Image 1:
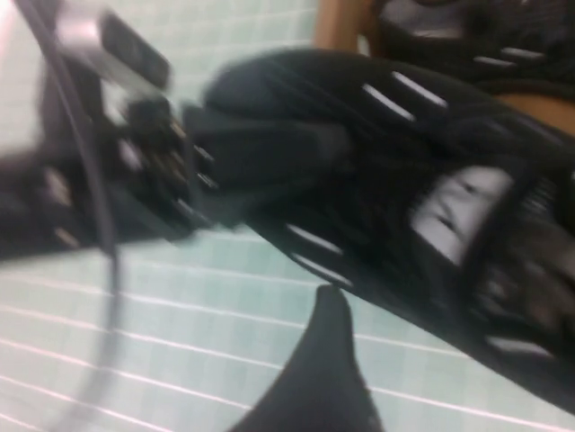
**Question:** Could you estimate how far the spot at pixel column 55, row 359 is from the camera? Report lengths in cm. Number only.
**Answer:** 66.1

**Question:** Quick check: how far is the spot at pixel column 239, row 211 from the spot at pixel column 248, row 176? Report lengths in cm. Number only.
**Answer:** 1.7

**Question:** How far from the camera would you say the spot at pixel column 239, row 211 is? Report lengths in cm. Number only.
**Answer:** 23.8

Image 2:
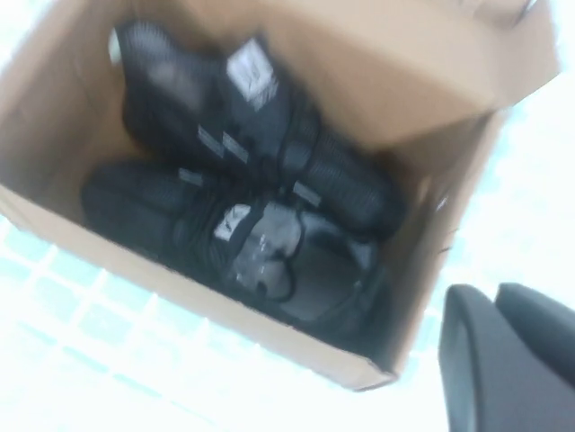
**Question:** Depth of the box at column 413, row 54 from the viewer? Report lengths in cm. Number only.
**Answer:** 41.5

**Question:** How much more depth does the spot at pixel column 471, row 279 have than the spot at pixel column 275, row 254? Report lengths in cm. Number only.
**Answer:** 7.6

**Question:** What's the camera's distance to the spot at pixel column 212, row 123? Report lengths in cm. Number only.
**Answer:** 43.8

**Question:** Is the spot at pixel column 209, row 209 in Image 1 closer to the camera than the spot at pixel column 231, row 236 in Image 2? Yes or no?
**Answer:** yes

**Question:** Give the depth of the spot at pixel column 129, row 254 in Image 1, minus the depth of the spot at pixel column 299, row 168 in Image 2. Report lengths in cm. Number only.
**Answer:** 22.3

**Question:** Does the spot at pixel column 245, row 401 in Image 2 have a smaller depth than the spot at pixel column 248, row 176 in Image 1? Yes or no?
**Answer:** no

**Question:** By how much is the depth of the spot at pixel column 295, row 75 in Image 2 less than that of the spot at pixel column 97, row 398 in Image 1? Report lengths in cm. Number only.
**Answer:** 13.9

